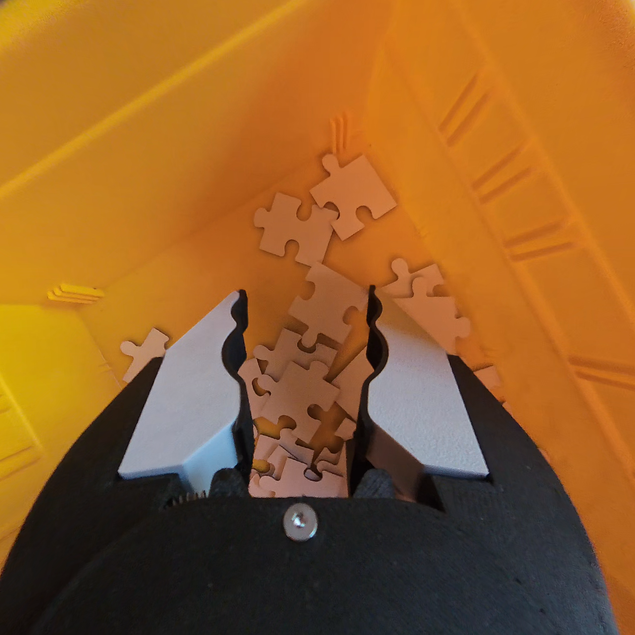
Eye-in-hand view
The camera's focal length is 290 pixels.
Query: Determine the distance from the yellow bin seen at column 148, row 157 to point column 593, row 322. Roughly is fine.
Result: That's roughly 0.15 m.
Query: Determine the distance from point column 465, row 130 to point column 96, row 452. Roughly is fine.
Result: That's roughly 0.14 m.
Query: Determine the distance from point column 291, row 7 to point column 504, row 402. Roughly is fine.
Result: That's roughly 0.19 m.
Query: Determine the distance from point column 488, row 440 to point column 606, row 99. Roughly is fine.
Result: That's roughly 0.08 m.
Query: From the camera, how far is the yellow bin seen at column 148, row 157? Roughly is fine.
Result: 0.10 m, roughly.
